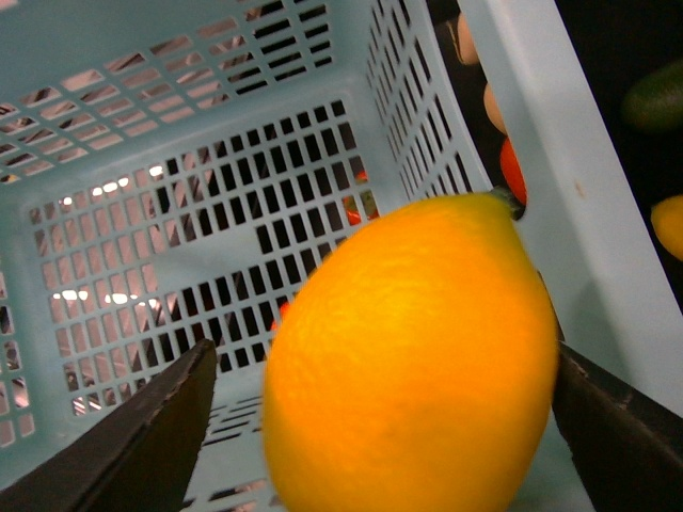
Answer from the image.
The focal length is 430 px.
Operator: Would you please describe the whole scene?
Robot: A large, glossy yellow-orange object that looks like a fruit or vegetable is in the foreground, with dark gripper fingers on either side of it. Behind it is a pale bluish-grey plastic basket with rows of slots, which appears empty apart from that object in front. Beyond the basket's right side, several rounded items in green, yellow, red and light brown can be seen against a dark surface.
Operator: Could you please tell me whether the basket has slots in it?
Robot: Yes, it has many slots.
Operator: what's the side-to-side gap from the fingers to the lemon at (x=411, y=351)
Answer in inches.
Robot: Right: 0.2in
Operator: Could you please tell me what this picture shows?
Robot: It shows a bright yellow-orange, rounded object between dark gripper fingers, above a pale plastic basket with slotted sides and bottom.
